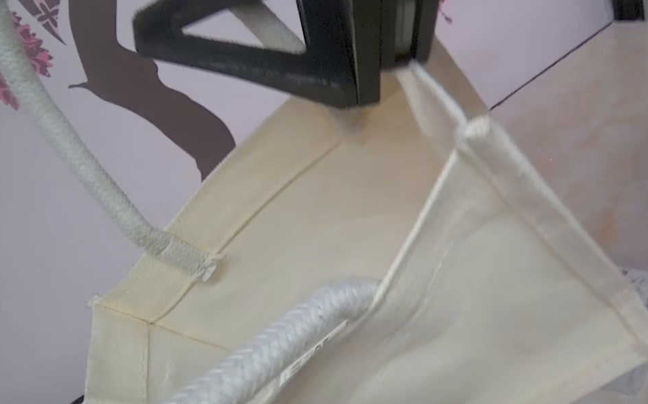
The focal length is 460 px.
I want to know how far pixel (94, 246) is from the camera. 0.551 m
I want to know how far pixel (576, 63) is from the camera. 0.568 m
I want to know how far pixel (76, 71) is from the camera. 0.507 m
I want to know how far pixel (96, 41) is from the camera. 0.506 m
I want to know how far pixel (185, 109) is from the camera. 0.546 m
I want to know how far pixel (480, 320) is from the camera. 0.140 m
